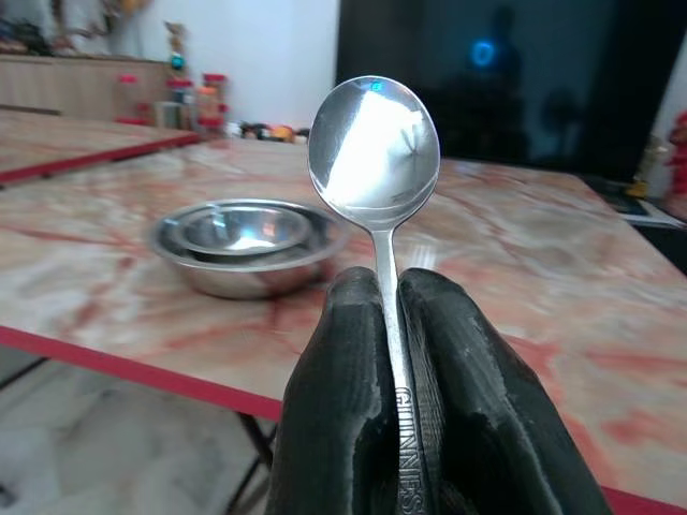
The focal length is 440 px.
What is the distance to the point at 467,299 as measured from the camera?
0.261 feet

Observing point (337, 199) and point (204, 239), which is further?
point (204, 239)

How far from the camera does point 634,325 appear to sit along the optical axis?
345 mm

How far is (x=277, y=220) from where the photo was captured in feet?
1.336

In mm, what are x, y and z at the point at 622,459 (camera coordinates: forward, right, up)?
(219, 142, -106)

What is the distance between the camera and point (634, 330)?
1.110 ft

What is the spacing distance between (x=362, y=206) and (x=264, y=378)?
170 millimetres

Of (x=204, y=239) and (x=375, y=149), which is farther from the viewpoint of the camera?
(x=204, y=239)

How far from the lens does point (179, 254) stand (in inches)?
13.13

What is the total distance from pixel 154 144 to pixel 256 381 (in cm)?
89.3

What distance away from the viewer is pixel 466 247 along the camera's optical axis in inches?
19.11

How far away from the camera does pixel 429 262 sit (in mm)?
435

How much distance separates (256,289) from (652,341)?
301mm

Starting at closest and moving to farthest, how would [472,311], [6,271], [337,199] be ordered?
1. [472,311]
2. [337,199]
3. [6,271]

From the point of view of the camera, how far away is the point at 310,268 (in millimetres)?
328

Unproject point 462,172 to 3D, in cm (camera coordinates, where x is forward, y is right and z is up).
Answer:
(86.1, 23.8, 15.9)

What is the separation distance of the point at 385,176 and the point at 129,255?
0.356 meters
